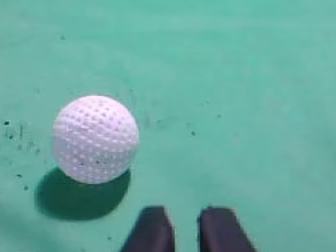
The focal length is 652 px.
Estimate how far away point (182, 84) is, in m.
0.345
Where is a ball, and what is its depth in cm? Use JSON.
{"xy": [95, 139], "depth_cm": 27.4}
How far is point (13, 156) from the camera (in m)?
0.316
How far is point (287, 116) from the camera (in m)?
0.318
